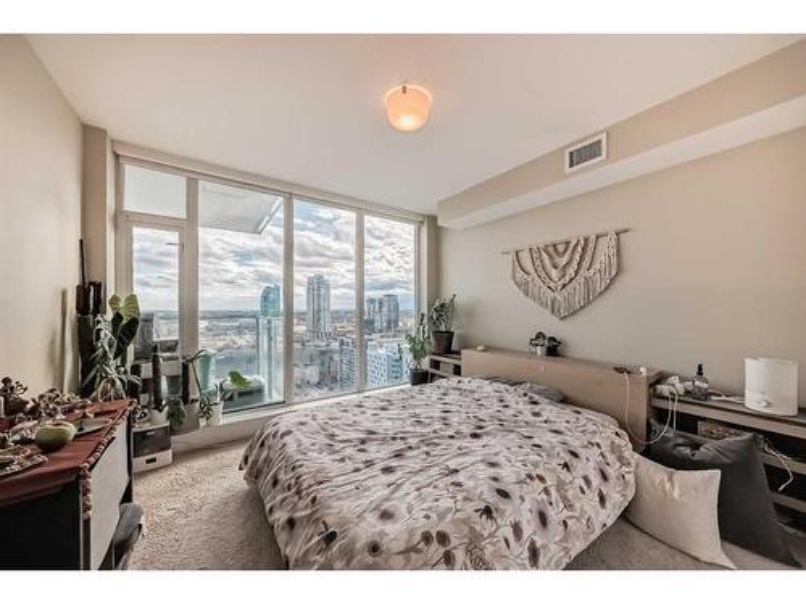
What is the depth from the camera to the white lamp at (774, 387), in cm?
171.0
